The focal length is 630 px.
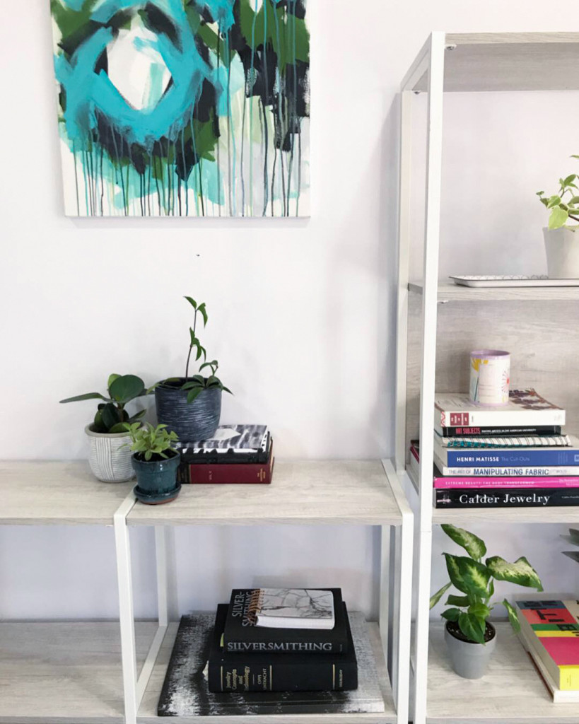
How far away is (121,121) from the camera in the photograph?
155 centimetres

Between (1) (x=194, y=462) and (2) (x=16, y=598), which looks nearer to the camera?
(1) (x=194, y=462)

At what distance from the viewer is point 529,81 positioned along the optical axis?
147cm

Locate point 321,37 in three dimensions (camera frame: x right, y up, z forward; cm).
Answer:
(8, 80, 155)

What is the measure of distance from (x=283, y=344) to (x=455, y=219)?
0.55m

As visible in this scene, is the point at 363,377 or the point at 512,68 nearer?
the point at 512,68

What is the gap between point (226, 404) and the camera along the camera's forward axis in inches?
67.0

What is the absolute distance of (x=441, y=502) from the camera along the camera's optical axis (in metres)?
1.36

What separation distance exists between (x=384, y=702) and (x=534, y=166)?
1.33 m

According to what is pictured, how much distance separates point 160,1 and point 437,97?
0.76m

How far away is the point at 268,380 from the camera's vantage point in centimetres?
169

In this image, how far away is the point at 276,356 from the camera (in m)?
1.68

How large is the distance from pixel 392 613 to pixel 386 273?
0.92 metres

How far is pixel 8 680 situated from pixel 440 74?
1686mm

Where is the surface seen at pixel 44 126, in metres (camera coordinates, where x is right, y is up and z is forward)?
(-0.62, 0.59, 1.59)

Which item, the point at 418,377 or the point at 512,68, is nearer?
the point at 512,68

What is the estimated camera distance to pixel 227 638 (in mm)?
1438

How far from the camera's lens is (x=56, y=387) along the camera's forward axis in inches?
66.9

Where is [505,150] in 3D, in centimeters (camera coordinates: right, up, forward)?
(54, 53, 158)

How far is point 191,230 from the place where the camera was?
162 cm

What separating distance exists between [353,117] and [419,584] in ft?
3.67
